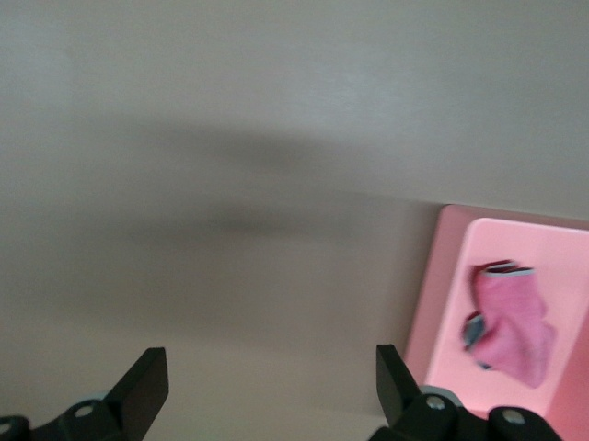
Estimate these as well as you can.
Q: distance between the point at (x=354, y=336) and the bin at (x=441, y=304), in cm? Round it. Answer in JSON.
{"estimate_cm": 15}
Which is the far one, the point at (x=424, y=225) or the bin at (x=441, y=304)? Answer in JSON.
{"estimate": "point at (x=424, y=225)"}
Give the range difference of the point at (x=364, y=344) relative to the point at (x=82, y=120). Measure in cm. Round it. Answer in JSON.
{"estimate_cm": 7}
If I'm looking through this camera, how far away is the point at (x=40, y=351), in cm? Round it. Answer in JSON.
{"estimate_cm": 52}
